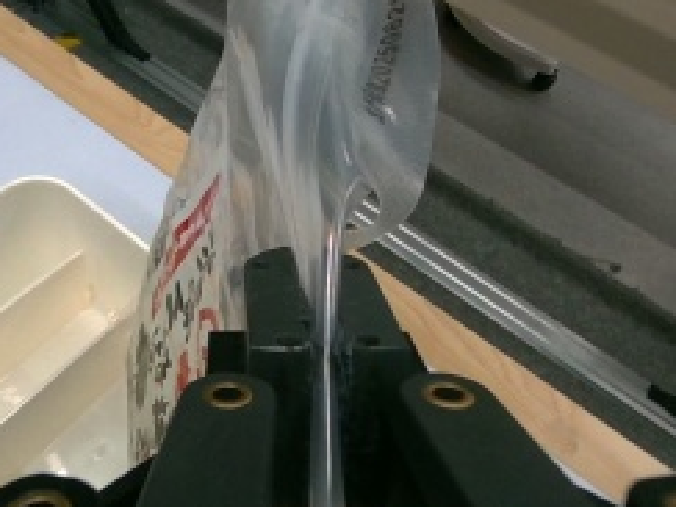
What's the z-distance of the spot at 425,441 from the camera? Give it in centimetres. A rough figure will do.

6 cm

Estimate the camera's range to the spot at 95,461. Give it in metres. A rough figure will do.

0.31 m

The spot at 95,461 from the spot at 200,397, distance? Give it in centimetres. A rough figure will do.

29 cm

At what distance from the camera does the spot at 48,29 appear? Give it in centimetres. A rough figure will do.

144 cm

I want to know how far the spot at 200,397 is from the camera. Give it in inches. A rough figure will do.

3 in

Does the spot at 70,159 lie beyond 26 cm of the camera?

yes

